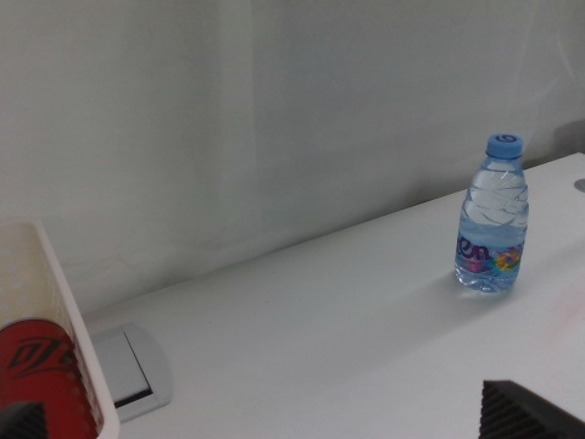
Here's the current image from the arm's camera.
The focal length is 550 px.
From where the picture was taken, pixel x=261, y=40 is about 504 mm away.
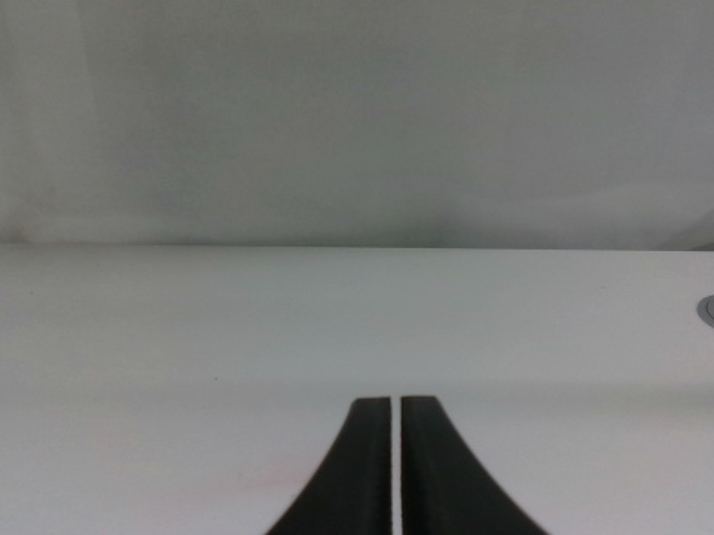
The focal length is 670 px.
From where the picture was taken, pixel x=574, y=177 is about 575 mm away.
